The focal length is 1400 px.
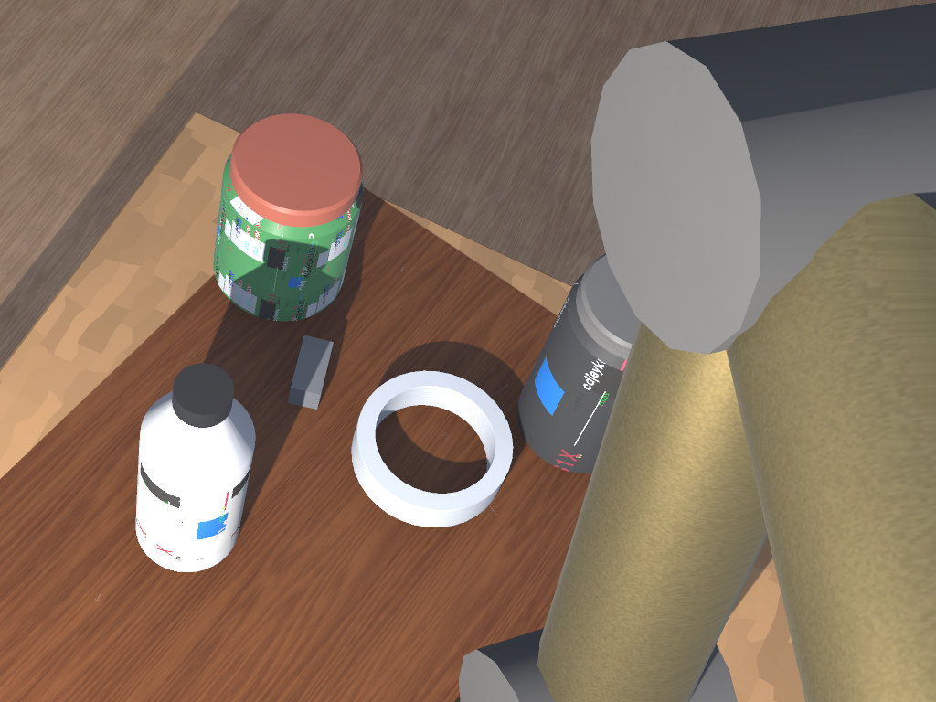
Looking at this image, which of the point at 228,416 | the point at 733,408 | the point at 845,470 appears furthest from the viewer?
the point at 228,416

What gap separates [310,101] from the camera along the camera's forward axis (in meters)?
2.146

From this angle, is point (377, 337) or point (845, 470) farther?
point (377, 337)

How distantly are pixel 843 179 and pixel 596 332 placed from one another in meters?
0.442

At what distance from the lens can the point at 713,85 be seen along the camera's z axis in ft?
1.148

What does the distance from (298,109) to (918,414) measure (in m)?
1.876

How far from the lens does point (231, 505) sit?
30.00 inches

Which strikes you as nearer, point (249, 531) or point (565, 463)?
point (249, 531)

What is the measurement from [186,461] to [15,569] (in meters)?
0.150

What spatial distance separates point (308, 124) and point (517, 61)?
147.7 centimetres

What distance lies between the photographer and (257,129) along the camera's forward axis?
2.793 ft

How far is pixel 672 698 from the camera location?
54.7 cm

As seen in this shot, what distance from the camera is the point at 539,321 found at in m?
0.964

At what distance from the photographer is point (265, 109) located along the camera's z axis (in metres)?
2.119

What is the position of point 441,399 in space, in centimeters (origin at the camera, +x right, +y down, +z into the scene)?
(-1.7, 3.1, 90.1)

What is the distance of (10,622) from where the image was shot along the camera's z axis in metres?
0.773

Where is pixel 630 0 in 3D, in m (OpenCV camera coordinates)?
(0.281, -0.607, 2.431)
